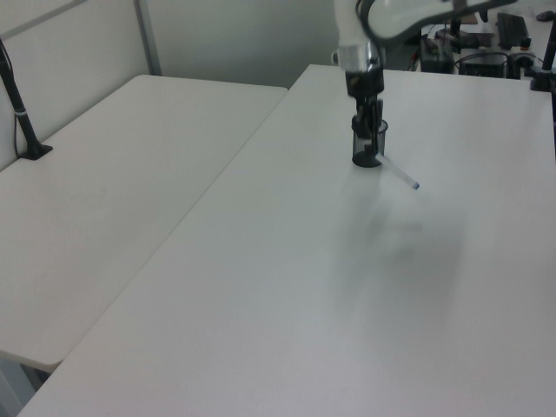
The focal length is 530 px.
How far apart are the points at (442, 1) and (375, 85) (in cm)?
22.7
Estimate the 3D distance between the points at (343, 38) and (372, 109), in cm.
15.2
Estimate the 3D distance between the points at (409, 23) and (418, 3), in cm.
3.1
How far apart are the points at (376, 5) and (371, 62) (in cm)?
15.1
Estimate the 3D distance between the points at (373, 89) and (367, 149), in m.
0.133
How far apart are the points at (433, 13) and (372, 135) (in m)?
0.295
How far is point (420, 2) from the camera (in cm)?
84.8
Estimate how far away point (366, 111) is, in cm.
105.3
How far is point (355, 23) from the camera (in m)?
0.979
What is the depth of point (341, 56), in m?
1.031
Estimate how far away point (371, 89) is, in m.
1.035
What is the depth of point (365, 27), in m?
0.902
